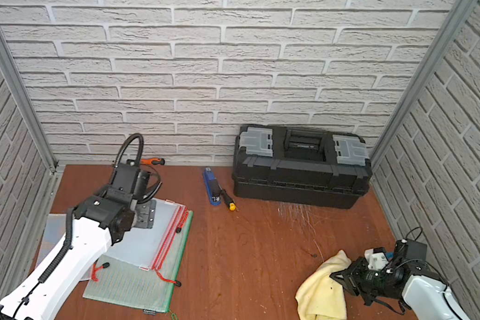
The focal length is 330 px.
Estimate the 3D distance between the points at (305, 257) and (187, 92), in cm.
62.0
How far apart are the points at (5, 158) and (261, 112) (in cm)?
80.0
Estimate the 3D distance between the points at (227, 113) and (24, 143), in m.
0.669
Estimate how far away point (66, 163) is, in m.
1.246
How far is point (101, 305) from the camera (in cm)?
90.0
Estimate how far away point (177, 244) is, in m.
1.016
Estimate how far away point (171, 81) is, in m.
1.019
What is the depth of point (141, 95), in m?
1.057
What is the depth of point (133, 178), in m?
0.616
